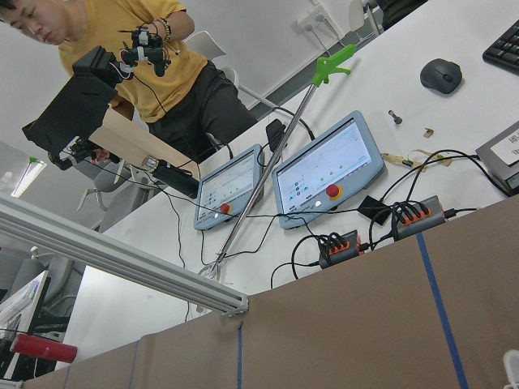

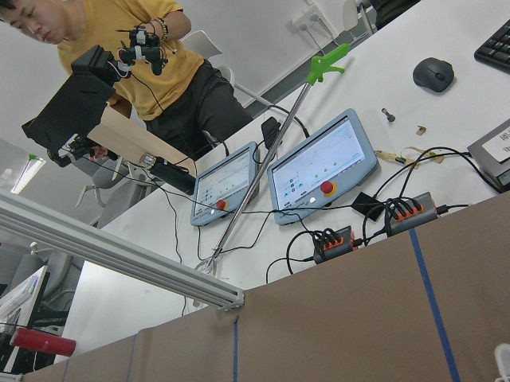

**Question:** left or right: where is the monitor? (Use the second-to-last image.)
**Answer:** right

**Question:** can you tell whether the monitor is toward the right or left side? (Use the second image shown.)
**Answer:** right

